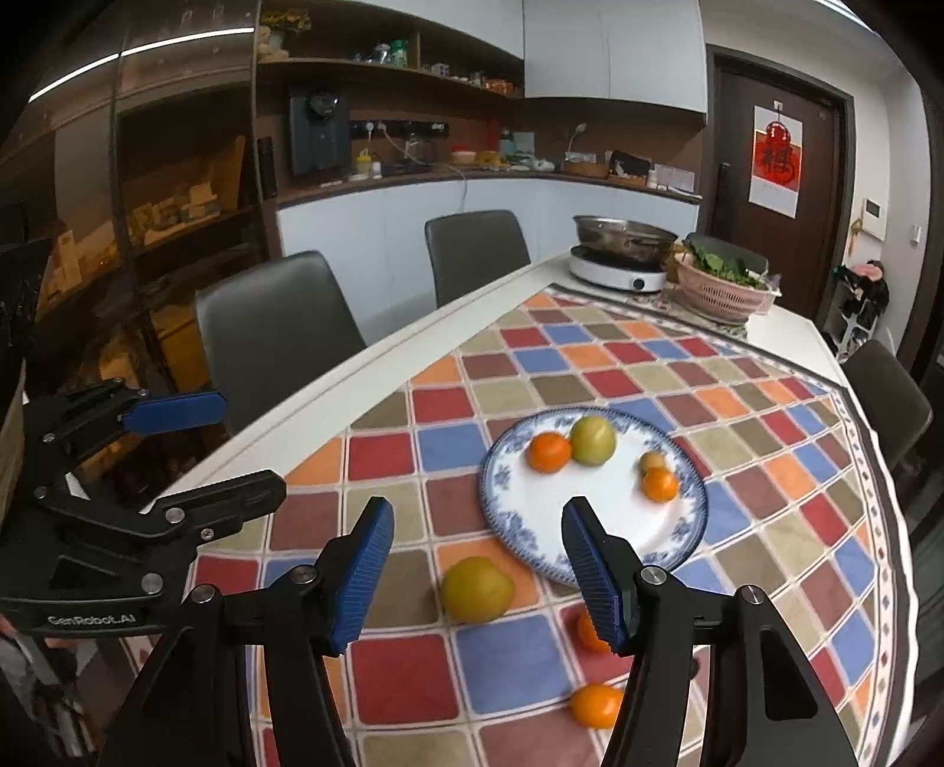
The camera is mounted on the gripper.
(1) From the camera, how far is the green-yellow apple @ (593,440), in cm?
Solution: 32.8 centimeters
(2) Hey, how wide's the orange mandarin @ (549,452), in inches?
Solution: 1.7 inches
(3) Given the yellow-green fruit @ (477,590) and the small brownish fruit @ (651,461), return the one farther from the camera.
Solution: The small brownish fruit
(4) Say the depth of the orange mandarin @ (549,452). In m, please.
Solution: 0.326 meters
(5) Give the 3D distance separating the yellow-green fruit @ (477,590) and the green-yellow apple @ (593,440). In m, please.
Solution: 0.182 meters
